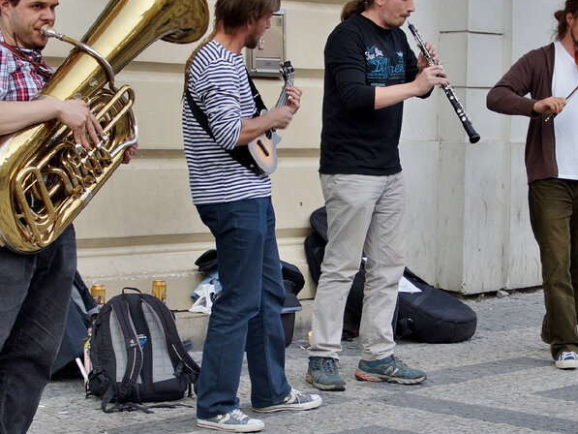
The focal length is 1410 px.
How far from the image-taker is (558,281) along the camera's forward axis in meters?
6.92

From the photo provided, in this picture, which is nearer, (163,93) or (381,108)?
(381,108)

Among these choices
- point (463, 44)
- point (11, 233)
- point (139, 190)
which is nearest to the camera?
point (11, 233)

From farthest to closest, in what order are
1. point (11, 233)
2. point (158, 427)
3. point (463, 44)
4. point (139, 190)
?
point (463, 44) → point (139, 190) → point (158, 427) → point (11, 233)

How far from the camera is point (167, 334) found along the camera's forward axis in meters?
6.15

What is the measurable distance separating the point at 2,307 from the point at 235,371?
4.34ft

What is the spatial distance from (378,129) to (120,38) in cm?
178

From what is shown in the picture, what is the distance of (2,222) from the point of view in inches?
170

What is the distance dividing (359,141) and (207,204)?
1.04 metres

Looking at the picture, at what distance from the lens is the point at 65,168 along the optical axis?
454 cm

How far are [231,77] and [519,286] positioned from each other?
15.0 ft

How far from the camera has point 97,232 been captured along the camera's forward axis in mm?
7198

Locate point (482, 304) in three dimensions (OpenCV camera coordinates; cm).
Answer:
(125, 57, 904)

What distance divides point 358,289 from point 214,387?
218 centimetres

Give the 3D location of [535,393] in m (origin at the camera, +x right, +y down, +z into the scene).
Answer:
(1.11, 0.79, 6.25)

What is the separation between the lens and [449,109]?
361 inches

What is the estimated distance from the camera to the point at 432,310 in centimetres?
758

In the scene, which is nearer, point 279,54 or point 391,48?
point 391,48

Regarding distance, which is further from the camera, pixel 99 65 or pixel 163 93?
pixel 163 93

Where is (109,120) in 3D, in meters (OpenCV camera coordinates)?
(-0.59, -0.32, 4.68)

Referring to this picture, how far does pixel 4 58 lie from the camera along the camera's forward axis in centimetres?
444

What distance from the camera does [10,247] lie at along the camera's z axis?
4.35 m

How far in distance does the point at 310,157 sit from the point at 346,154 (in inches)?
78.4
